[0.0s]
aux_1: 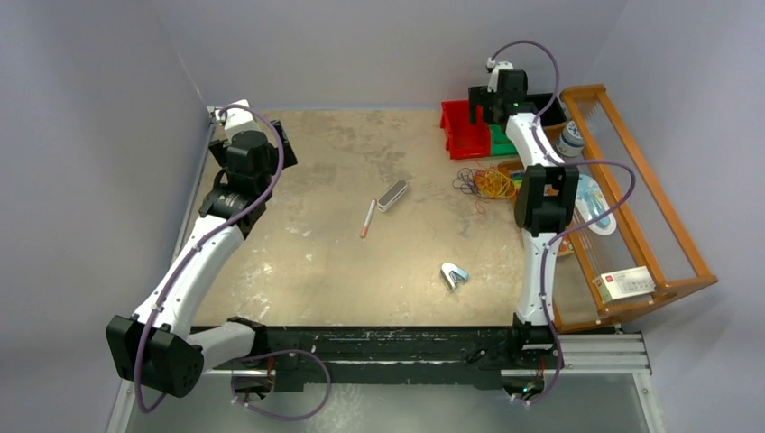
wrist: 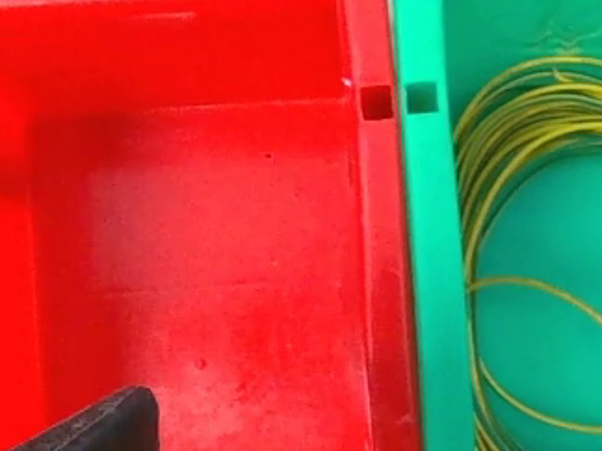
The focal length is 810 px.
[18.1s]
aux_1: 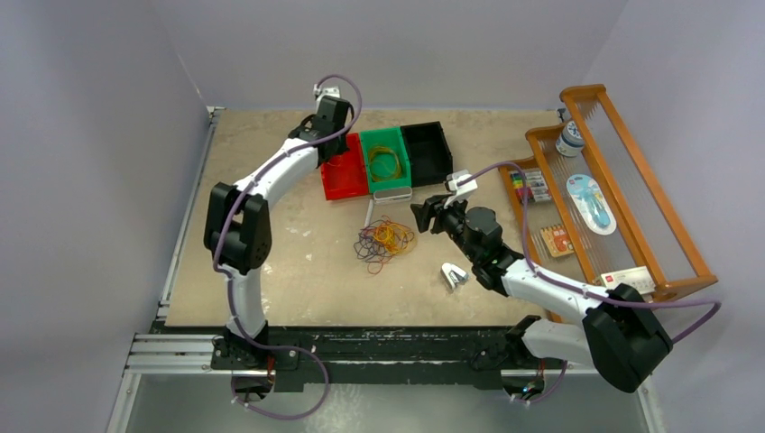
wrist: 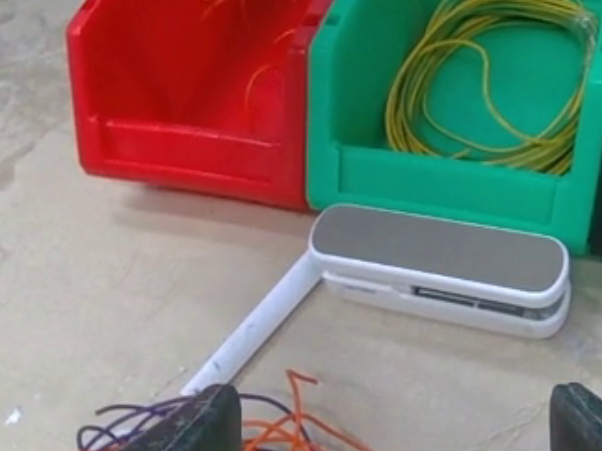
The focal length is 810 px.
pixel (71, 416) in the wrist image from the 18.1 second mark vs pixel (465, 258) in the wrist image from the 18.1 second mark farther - pixel (71, 416) in the wrist image from the 18.1 second mark
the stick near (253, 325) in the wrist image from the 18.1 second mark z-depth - 348mm
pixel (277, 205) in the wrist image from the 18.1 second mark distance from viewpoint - 397mm
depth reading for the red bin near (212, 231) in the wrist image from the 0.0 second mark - 254mm
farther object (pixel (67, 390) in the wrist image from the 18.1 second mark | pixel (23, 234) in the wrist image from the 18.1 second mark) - pixel (23, 234) in the wrist image from the 18.1 second mark
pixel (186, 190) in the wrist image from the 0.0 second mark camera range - 256mm
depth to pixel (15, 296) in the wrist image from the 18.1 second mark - 409mm
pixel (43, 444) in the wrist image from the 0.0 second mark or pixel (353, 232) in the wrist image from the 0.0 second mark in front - pixel (43, 444) in the wrist image from the 0.0 second mark
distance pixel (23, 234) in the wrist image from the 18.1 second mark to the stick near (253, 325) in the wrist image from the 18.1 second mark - 152mm
